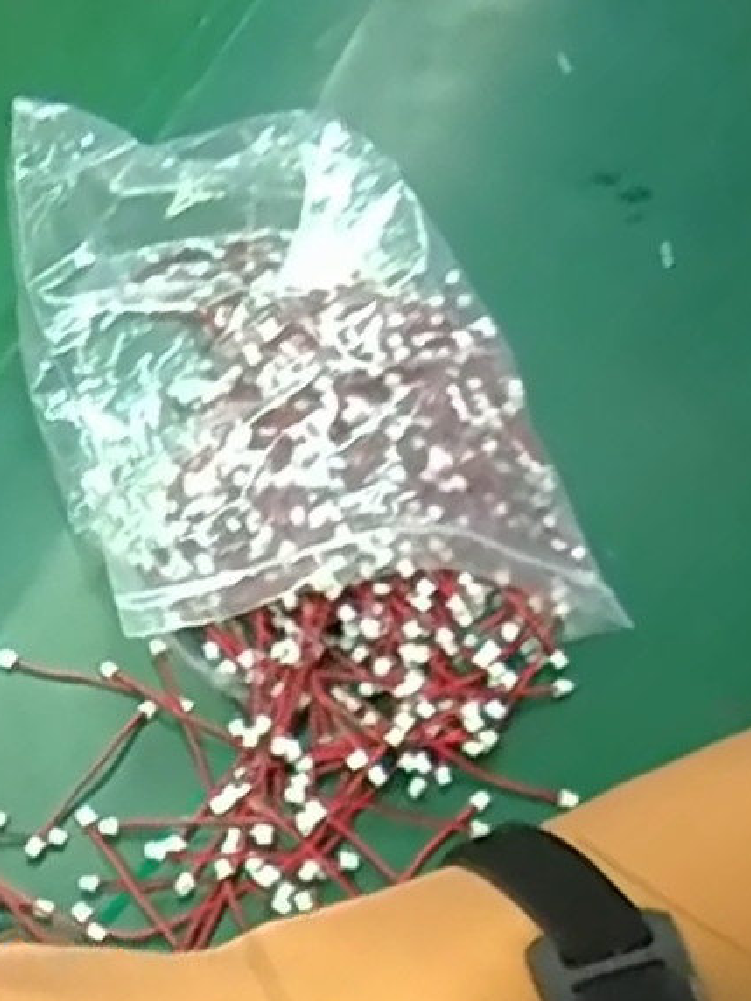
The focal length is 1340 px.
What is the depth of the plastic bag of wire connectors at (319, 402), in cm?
44.7
